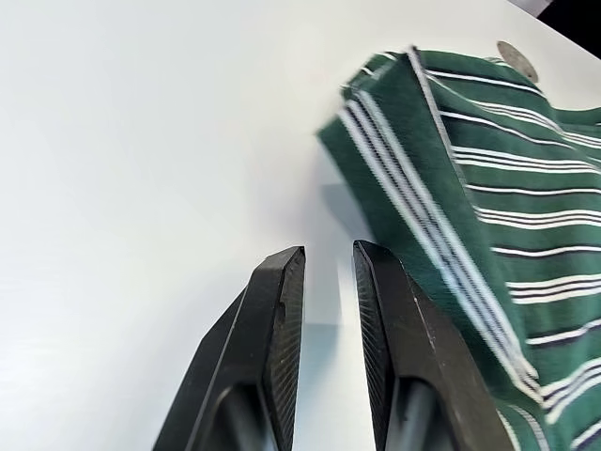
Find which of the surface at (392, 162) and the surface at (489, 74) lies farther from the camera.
the surface at (489, 74)
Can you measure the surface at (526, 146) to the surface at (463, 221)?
4.8 inches
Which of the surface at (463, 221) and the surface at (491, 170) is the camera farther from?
the surface at (491, 170)
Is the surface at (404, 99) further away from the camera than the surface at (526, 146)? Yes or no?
no
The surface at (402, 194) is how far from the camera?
3.8 inches
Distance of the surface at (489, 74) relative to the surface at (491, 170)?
3.0 inches
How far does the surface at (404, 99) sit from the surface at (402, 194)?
1.2 inches
